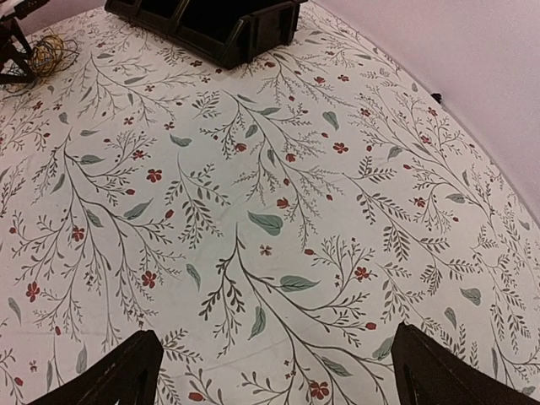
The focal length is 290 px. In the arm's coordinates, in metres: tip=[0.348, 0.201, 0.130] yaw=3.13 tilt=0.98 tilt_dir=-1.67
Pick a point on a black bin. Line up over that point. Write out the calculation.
Black bin: pixel (250, 24)
Going straight down, the gripper lands at: (255, 352)
Gap right in the image ≈ -0.016 m
Gap up in the image ≈ 0.346 m
Image right, in the arm's axes = (cos(yaw), sin(yaw)) = (cos(3.13), sin(3.13)) = (-1.000, 0.012)
Image up, in the arm's axes = (-sin(yaw), cos(yaw)) = (-0.012, -1.000)
Move = gap right · image right + gap up · image up = -0.016 · (-1.000, 0.012) + 0.346 · (-0.012, -1.000) = (0.012, -0.346) m
Target = tip + move = (0.348, 0.201) + (0.012, -0.346) = (0.360, -0.145) m
Distance to move = √(0.012² + (-0.346)²) = 0.346 m
Lined up already (within 0.02 m)? 0.346 ≥ 0.02, so no
